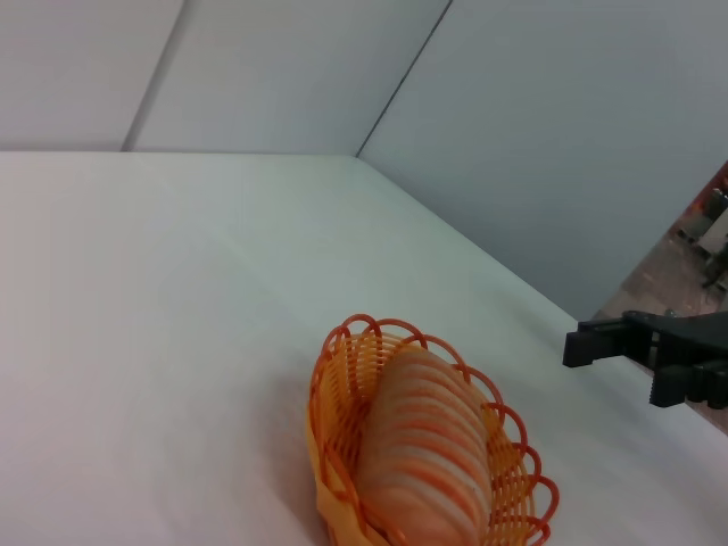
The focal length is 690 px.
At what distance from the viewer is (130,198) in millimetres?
465

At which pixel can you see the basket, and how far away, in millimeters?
(329,455), 295 millimeters

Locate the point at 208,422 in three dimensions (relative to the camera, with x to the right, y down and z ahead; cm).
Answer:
(-7.0, 6.9, 32.9)

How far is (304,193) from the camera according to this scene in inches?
25.48

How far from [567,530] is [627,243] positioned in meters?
0.48

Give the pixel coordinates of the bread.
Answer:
[422, 455]

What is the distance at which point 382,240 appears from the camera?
657 millimetres

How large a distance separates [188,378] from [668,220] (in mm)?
630

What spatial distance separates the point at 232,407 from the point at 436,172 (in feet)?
1.83

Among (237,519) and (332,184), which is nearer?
(237,519)

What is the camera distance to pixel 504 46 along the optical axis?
2.550 ft

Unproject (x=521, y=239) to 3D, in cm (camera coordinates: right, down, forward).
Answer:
(20.0, -4.4, 84.1)

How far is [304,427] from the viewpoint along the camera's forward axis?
36.3 cm

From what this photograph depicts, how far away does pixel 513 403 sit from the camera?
20.34 inches

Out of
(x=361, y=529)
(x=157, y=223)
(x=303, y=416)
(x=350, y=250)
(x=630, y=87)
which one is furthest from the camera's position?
(x=630, y=87)

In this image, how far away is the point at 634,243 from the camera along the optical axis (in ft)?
2.65

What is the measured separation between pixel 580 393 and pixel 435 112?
382 millimetres

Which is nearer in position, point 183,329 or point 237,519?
point 237,519

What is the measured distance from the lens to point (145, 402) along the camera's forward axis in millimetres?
318
